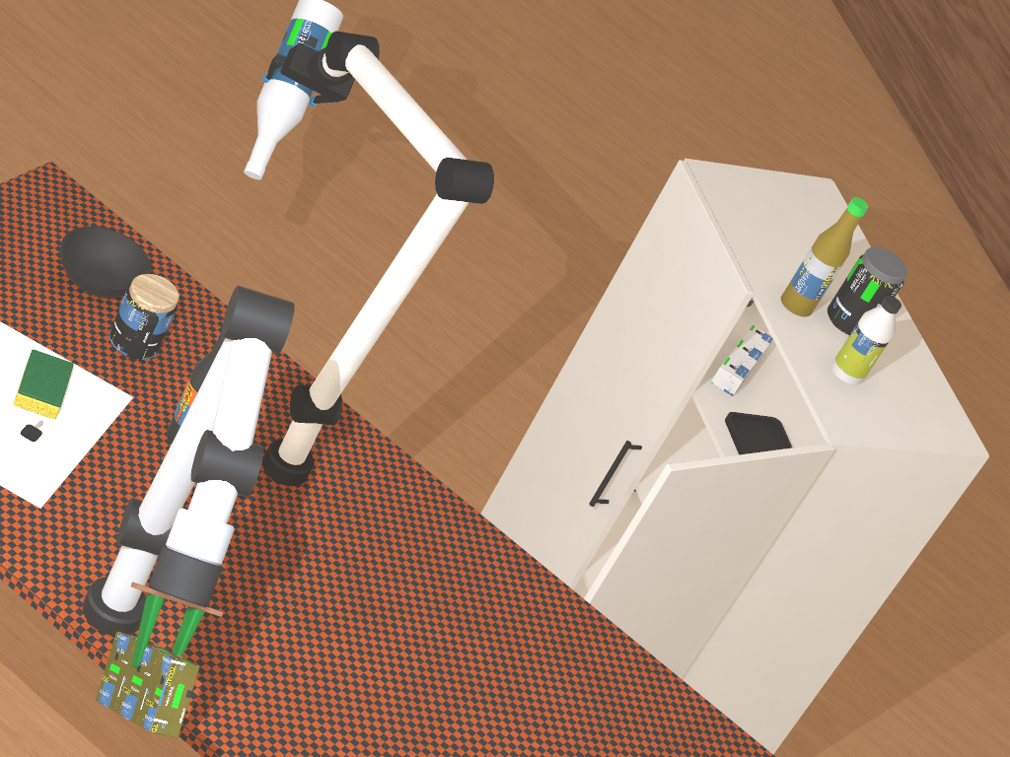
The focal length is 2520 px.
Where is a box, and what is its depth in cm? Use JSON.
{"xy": [147, 686], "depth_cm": 302.8}
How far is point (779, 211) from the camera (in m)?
4.48
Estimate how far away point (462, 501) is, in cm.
400.3
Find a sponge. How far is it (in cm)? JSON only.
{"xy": [43, 384], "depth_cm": 376.4}
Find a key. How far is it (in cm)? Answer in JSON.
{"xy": [32, 432], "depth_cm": 372.3}
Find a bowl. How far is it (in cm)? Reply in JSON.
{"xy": [103, 260], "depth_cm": 407.1}
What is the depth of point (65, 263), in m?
3.97
